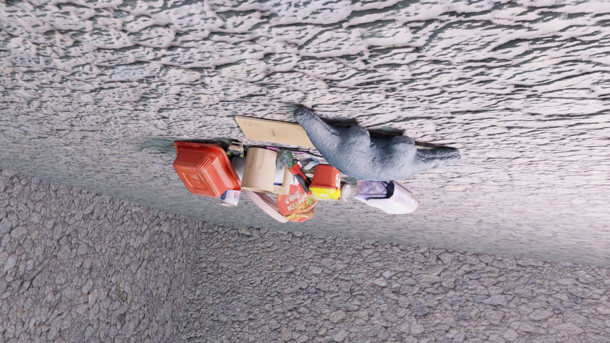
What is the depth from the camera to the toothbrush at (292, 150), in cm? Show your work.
Opposite edges: (266, 147), (321, 155)
Physical size across the line of sight: about 13.4 cm
Apparent size = sqrt((321 - 266)^2 + (155 - 147)^2) = 56 px
Focal length: about 440 px
Distance from the camera = focal length * physical size / apparent size = 440 * 13.4 / 56 = 105.3 cm
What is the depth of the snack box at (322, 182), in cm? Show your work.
Opposite edges: (325, 164), (325, 199)
Physical size across the line of sight: about 9.4 cm
Apparent size = 199 - 164 = 35 px
Distance from the camera = focal length * physical size / apparent size = 440 * 9.4 / 35 = 118.2 cm
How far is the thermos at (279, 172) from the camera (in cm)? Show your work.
Opposite edges: (232, 165), (298, 181)
Physical size across the line of sight: about 18.7 cm
Apparent size = sqrt((298 - 232)^2 + (181 - 165)^2) = 68 px
Distance from the camera = focal length * physical size / apparent size = 440 * 18.7 / 68 = 121.0 cm
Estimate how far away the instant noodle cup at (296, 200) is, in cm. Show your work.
Opposite edges: (290, 185), (313, 215)
Physical size across the line of sight: about 12.8 cm
Apparent size = sqrt((313 - 290)^2 + (215 - 185)^2) = 38 px
Distance from the camera = focal length * physical size / apparent size = 440 * 12.8 / 38 = 148.2 cm
